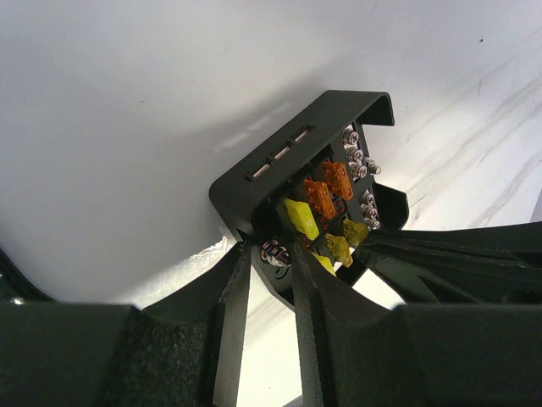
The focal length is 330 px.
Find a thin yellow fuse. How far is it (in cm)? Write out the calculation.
Location: (300, 214)
Edge pixels: (295, 201), (309, 238)
Size in the image = √((309 − 295)² + (238 − 201)²) = 40 px
Physical size ≈ 1.7 cm
Depth = focal length × physical size / size in the image = 330 × 1.7 / 40 = 14.0 cm
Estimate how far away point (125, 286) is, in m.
0.132
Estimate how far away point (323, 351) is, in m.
0.061
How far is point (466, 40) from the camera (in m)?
0.238
